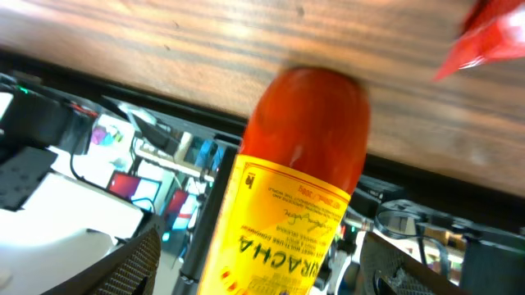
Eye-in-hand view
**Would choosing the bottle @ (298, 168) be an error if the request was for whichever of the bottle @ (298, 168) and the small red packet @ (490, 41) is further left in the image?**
no

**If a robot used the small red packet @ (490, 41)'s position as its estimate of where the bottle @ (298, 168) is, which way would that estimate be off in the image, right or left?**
right

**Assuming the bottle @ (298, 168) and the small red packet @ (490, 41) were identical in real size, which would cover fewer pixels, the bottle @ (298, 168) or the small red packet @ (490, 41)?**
the bottle

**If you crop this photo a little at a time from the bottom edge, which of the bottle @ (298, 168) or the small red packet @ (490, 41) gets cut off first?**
the bottle

